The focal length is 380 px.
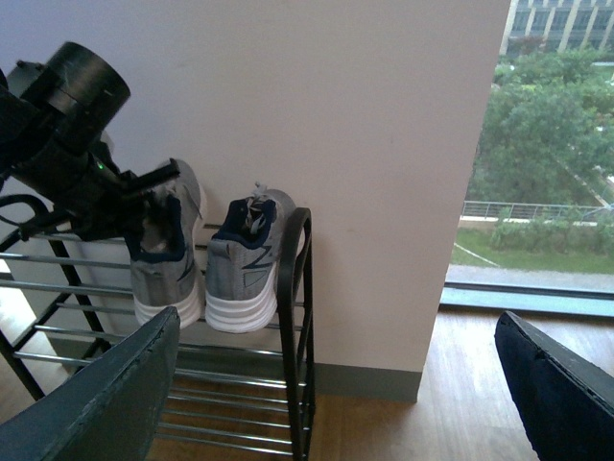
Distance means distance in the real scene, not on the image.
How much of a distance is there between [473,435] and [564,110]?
2.525 ft

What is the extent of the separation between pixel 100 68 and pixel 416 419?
0.908m

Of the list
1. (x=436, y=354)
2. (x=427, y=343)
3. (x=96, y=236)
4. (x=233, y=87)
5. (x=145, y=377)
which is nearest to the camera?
(x=145, y=377)

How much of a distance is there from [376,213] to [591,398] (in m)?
0.539

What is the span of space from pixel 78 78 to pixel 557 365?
0.358 metres

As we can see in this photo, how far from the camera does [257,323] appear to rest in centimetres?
45.0

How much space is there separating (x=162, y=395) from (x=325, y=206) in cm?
52.2

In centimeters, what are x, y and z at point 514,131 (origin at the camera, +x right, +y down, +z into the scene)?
(50.0, -25.0, 91.3)

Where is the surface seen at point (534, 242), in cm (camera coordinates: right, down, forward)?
(66.4, 2.2, 110.6)

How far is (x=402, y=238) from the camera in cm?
62.5

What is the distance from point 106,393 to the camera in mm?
69

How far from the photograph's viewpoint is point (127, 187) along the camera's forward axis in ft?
1.245

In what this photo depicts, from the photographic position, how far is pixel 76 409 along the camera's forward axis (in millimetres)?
64

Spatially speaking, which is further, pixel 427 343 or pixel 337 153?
pixel 427 343

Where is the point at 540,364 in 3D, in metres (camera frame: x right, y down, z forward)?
(0.051, 0.028, 0.082)

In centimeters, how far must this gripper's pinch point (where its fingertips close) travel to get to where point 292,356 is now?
38.0

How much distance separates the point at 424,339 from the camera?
2.473ft

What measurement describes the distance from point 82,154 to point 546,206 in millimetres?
1099

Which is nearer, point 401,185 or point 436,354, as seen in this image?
point 401,185

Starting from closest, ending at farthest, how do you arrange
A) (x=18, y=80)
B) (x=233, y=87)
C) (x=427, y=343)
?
(x=18, y=80)
(x=233, y=87)
(x=427, y=343)

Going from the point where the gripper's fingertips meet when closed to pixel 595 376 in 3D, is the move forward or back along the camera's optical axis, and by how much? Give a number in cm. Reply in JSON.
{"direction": "back", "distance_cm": 2.7}

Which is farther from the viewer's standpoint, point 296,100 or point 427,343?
point 427,343

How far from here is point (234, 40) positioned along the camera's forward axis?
1.604 ft

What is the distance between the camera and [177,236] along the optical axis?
1.362ft

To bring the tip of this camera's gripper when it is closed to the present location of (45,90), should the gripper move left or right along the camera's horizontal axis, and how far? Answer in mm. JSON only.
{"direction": "left", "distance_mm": 211}

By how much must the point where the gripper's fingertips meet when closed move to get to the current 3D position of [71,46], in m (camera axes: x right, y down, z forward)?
(-0.199, -0.175, 0.207)

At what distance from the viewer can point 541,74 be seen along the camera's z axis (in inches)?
32.77
